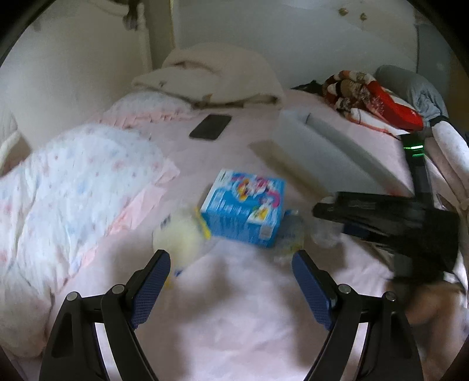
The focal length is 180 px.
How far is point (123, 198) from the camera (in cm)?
26.5
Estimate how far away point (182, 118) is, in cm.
54.9
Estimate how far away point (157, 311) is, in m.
0.18
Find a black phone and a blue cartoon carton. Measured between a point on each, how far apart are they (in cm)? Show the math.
Black phone: at (212, 126), depth: about 49.1 cm
Blue cartoon carton: at (241, 207), depth: about 22.1 cm
Gap across the image: about 23.7 cm
Depth gap = 49.1 - 22.1 = 27.0 cm
Distance = sqrt(gap across the image^2 + depth gap^2) = sqrt(23.7^2 + 27.0^2) = 35.9 cm
